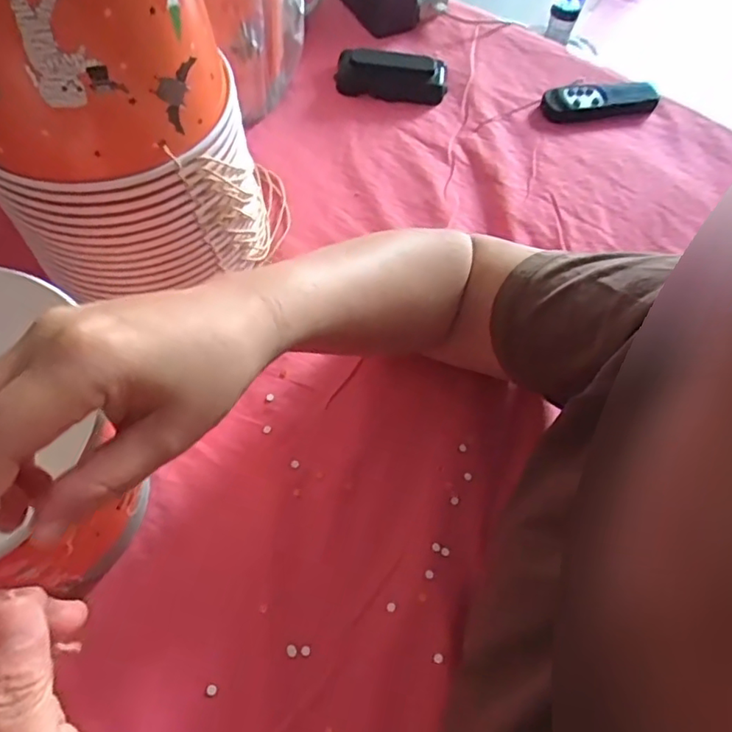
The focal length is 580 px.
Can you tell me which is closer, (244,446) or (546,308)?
(546,308)

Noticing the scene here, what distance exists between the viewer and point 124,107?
28.7 centimetres

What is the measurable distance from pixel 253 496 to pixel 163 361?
199mm

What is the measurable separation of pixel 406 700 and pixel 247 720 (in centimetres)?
8.9

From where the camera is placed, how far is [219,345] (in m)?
0.217

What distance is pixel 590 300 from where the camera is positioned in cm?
30.7

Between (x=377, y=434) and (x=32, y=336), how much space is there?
247 millimetres

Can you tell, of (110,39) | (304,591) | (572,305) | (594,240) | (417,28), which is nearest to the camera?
(110,39)

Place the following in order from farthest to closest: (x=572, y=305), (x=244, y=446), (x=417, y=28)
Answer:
1. (x=417, y=28)
2. (x=244, y=446)
3. (x=572, y=305)

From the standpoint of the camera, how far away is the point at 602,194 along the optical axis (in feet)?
1.675

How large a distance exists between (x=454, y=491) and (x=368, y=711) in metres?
0.138

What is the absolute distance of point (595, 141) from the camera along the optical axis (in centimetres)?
54.9

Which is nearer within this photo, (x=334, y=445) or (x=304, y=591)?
(x=304, y=591)

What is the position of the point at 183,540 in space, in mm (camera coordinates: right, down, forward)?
(-115, 110, 362)

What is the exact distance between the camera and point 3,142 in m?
0.294

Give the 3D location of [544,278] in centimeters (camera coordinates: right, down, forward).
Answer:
(10.4, -5.1, 33.4)

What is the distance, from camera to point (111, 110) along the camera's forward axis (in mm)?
285

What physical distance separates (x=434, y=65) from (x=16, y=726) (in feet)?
1.942

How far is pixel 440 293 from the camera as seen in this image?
35.7 cm

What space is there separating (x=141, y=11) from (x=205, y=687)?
349 millimetres

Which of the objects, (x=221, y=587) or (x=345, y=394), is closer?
(x=221, y=587)

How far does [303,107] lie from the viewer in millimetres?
568

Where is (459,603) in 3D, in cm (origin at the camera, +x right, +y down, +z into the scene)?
(5.5, 14.1, 34.1)
